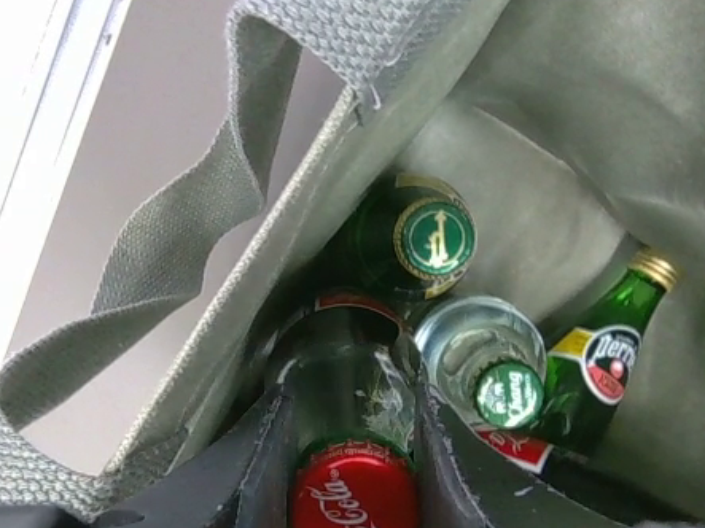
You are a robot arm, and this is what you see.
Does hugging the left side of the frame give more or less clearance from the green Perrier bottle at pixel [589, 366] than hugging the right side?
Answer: more
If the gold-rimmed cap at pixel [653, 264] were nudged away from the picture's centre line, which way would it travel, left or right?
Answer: right
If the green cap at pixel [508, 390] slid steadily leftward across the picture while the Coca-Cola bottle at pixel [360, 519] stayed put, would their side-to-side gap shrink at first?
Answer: yes
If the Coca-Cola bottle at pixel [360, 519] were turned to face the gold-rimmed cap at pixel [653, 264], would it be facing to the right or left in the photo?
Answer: right
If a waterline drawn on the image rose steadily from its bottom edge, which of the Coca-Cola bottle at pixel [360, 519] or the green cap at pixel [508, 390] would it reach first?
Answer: the Coca-Cola bottle
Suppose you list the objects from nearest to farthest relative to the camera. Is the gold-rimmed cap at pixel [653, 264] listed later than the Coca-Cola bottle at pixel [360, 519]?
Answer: yes
